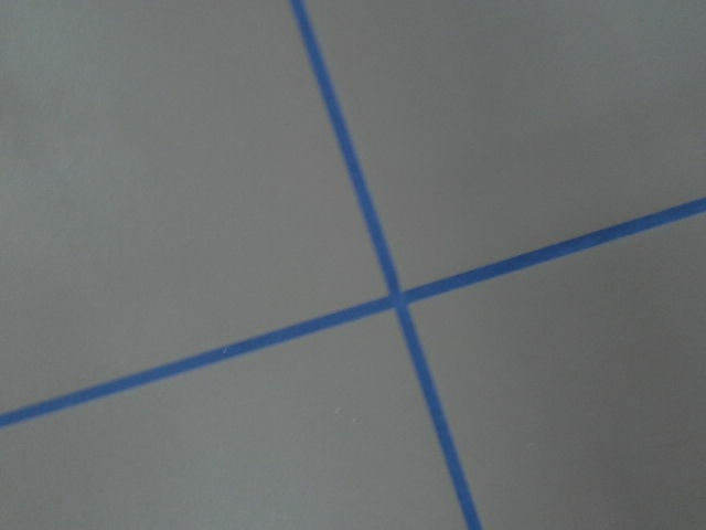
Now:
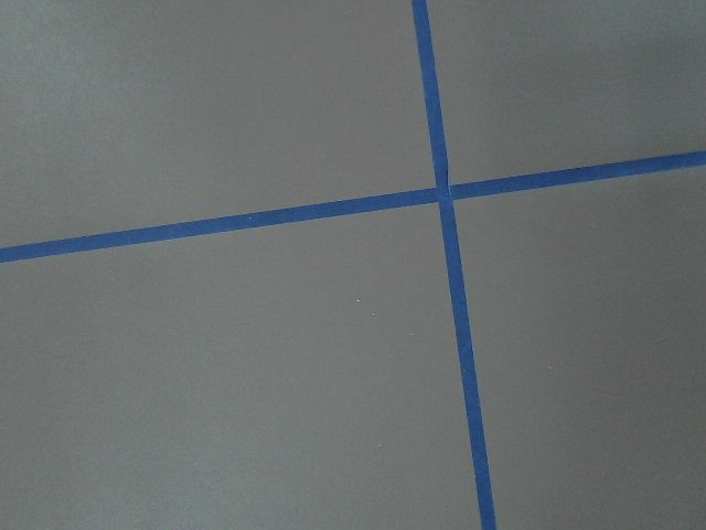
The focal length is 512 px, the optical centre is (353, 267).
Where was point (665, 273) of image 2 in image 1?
[620, 341]
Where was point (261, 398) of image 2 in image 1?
[261, 516]
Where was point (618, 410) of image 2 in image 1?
[599, 478]
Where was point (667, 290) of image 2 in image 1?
[625, 357]
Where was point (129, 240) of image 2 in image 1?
[118, 388]
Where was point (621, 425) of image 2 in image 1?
[605, 492]
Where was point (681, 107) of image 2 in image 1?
[606, 183]
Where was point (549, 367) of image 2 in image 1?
[526, 446]
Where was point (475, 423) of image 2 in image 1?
[465, 511]
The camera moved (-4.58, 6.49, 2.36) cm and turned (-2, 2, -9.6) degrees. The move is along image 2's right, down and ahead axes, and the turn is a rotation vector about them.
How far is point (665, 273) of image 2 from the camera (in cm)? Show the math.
In image 1: (620, 341)
Lens distortion: small
With the camera's turn undone = (620, 341) rotated by (2, -2, 9.6) degrees = (582, 363)
Parallax in y = 363 - 273 = 90 px
Pixels from centre = 363 - 267 = 96 px
Depth = (focal length · move down - pixels from centre · move ahead) / parallax = (512 · 6.49 - 96 · 2.36) / 90 = (3322.88 - 226.56) / 90 = 3096.32 / 90 = 34.4 cm
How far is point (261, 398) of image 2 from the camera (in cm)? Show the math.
In image 1: (261, 516)
Lens distortion: small
With the camera's turn undone = (261, 516) rotated by (2, -2, 9.6) degrees = (206, 476)
Parallax in y = 476 - 398 = 78 px
Pixels from centre = 476 - 267 = 209 px
Depth = (focal length · move down - pixels from centre · move ahead) / parallax = (512 · 6.49 - 209 · 2.36) / 78 = (3322.88 - 493.24) / 78 = 2829.64 / 78 = 36.3 cm
